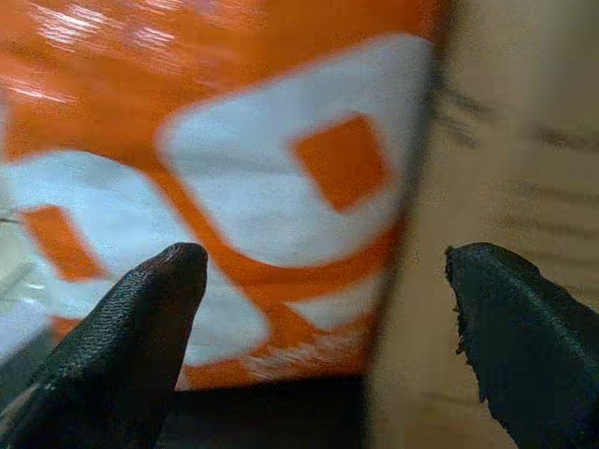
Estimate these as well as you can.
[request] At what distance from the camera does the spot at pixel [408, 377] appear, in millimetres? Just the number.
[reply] 202
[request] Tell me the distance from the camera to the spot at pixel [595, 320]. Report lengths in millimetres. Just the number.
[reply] 65
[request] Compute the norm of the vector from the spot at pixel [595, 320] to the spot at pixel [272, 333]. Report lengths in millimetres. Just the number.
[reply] 231
